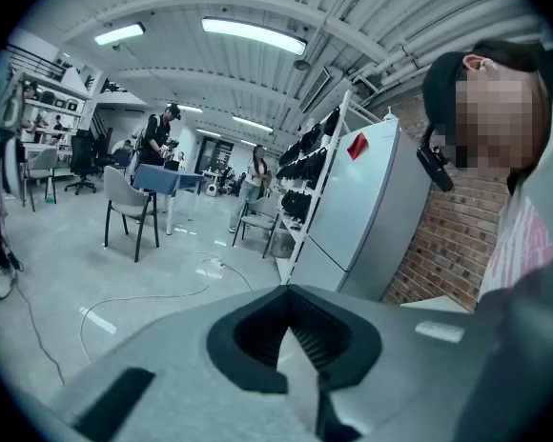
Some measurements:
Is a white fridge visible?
Yes.

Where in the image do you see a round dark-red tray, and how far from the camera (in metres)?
Not found.

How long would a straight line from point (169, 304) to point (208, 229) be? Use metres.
1.52 meters.

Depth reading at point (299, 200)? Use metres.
1.27 meters.

